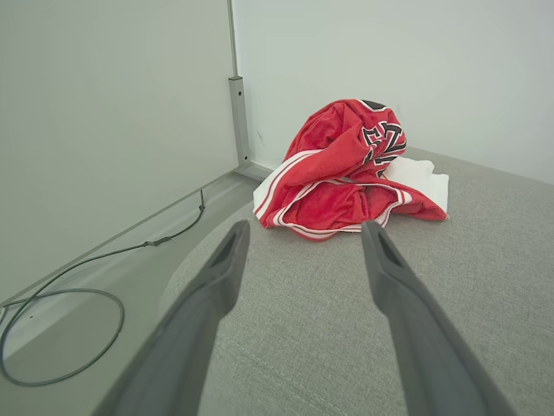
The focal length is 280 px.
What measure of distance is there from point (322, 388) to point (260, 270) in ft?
0.395

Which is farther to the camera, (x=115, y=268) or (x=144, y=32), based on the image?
(x=115, y=268)

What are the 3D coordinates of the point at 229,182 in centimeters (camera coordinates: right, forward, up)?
(-17.2, 105.6, 9.6)

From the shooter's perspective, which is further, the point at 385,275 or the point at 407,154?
the point at 407,154

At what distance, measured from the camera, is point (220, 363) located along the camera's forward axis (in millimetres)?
241

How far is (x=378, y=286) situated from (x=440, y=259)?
237 millimetres

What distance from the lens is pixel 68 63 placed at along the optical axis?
0.531 meters

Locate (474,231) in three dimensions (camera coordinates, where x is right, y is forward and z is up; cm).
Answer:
(22.1, 29.8, -2.7)

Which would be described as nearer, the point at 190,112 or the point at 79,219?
the point at 79,219

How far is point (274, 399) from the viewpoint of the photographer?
0.219 metres

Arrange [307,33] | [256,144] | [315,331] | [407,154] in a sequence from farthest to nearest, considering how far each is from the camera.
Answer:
[256,144] > [307,33] > [407,154] > [315,331]

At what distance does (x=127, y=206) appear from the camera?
2.410 feet

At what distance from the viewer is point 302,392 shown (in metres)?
0.218

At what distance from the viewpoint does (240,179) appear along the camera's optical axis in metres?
1.077

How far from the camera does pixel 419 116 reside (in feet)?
2.045

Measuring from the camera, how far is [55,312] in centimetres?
65.7

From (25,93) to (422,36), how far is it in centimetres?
75.7

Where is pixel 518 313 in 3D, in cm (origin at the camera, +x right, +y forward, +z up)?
(20.7, 22.3, -9.2)

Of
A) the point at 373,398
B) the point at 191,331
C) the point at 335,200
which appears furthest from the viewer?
the point at 335,200

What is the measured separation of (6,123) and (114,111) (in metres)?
0.184

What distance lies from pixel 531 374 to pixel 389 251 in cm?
21.9

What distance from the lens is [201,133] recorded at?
0.827 metres

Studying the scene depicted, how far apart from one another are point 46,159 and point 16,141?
0.182ft
